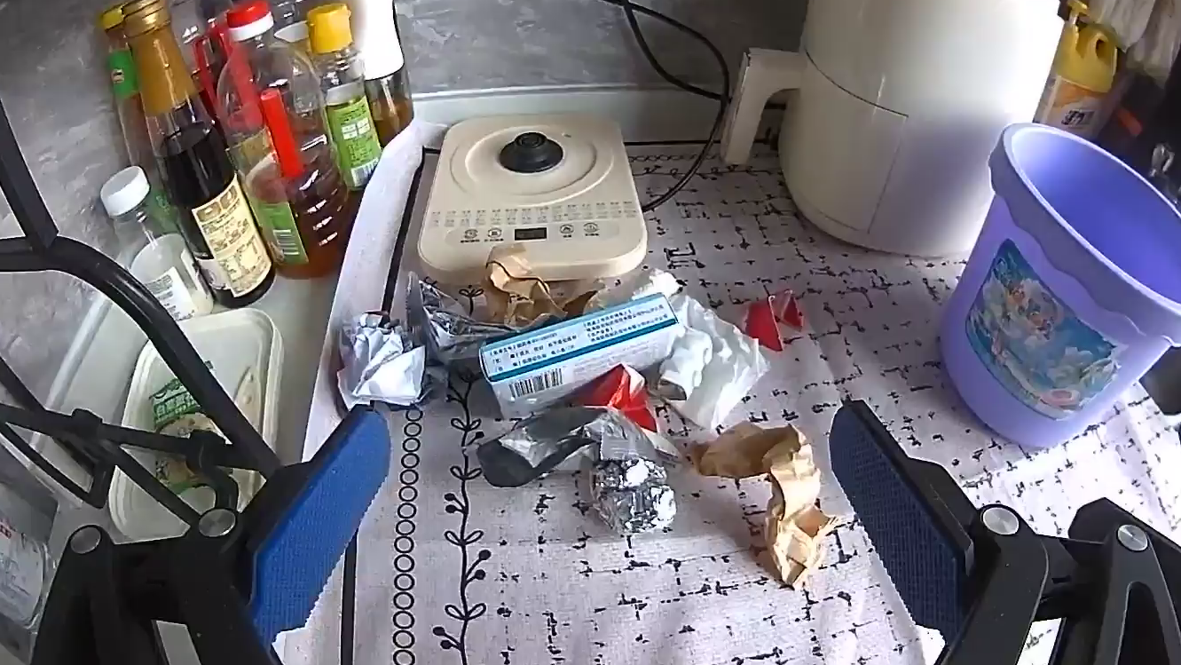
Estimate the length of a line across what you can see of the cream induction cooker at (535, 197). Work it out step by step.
Actual size ≈ 16.9 cm
Endpoints: (428, 202), (636, 194)
Size in the image = sqrt((636 - 428)^2 + (202 - 194)^2) = 208 px
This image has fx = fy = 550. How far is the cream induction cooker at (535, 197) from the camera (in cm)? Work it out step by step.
Distance from the camera = focal length * actual size / size in the image = 550 * 16.9 / 208 = 44.7 cm
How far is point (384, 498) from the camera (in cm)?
26.9
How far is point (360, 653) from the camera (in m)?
0.199
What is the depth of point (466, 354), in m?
0.309
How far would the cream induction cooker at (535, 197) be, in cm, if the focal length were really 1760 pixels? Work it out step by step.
Distance from the camera = focal length * actual size / size in the image = 1760 * 16.9 / 208 = 143.0 cm
